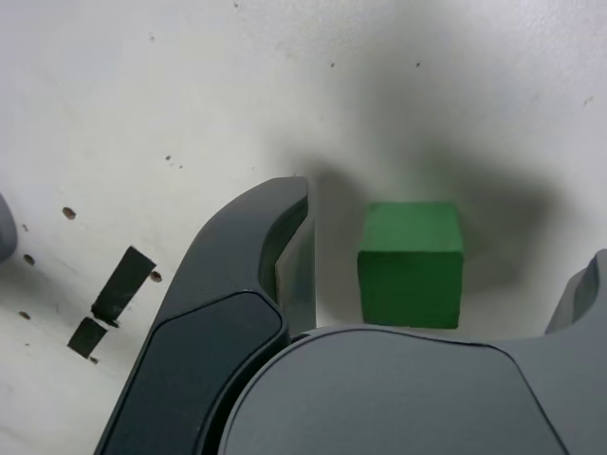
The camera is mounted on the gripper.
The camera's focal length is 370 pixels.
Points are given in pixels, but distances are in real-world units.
How far would I have to move to get from point x=137, y=170 to point x=70, y=355 in a straight line? Use a full sentence. -> From point x=137, y=170 to point x=70, y=355 it is 21 centimetres.
In terms of depth, which comes first from the camera: point x=70, y=355 or point x=222, y=79? Use a full sentence. -> Measured from the camera, the closer of point x=70, y=355 and point x=222, y=79 is point x=222, y=79.
Range to point x=486, y=176? Use a full sentence. -> In camera coordinates, point x=486, y=176 has a depth of 15 centimetres.
